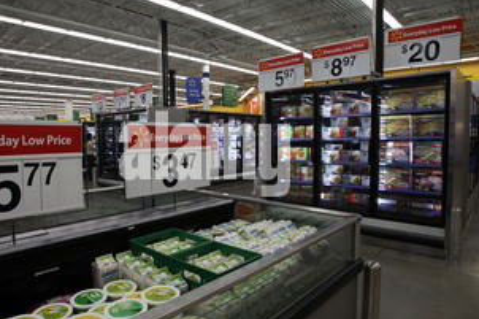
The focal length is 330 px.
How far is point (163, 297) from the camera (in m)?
1.77
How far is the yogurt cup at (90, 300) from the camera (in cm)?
177.5
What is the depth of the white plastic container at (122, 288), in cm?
190.8
